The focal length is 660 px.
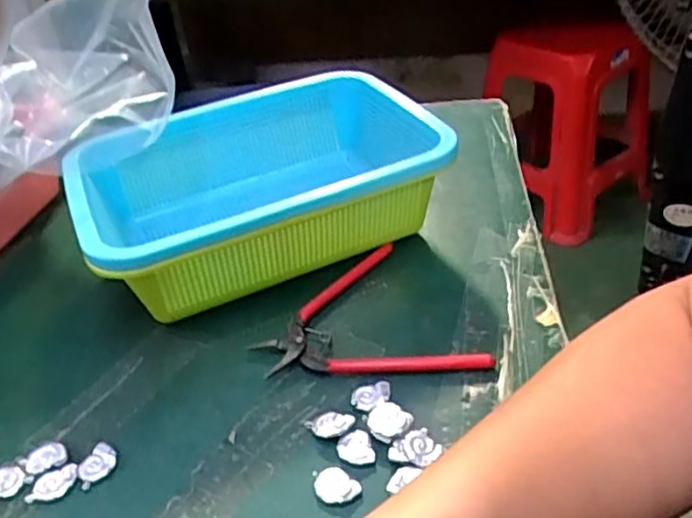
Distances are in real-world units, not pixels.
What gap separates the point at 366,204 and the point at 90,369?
0.699ft

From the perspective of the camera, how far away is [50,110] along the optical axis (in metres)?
0.588

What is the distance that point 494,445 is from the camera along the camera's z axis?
27.7 centimetres

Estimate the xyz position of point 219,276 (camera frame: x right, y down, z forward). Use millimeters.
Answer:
(-85, 12, 442)

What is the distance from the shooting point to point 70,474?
36.8cm

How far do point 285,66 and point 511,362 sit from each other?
1755mm

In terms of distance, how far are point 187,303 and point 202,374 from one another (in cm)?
5.4

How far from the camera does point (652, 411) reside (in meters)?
0.287

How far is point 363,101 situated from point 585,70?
1195 mm

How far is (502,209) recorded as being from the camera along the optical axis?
547 mm

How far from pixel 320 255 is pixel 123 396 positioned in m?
0.162

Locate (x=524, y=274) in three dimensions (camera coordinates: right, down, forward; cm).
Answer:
(12.6, 1.1, 47.0)

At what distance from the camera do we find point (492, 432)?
0.287 meters

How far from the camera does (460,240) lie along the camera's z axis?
51.2 cm

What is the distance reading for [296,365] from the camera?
16.29 inches

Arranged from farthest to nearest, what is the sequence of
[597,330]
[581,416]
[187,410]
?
[187,410], [597,330], [581,416]

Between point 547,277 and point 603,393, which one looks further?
point 547,277

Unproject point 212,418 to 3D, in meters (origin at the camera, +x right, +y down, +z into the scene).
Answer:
(-0.080, 0.096, 0.396)

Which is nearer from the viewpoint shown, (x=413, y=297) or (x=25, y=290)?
(x=413, y=297)

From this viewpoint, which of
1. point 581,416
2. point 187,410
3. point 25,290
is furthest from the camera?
point 25,290

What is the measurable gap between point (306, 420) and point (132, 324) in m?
0.157

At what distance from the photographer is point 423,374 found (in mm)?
401
